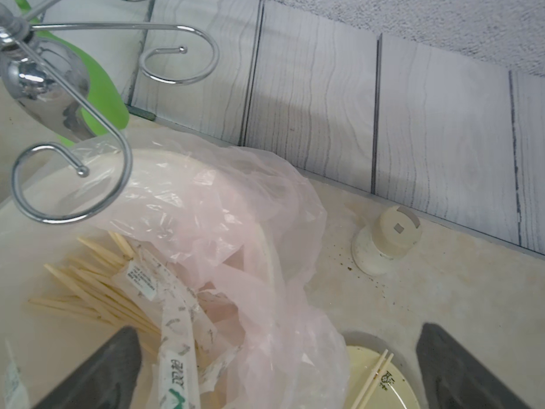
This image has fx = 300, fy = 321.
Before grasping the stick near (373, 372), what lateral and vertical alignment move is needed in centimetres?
Right: 11 cm, then down: 28 cm
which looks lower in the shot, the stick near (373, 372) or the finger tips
The stick near (373, 372)
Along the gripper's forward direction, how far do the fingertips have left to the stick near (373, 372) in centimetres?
15 cm
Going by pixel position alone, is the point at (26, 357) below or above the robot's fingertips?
Below
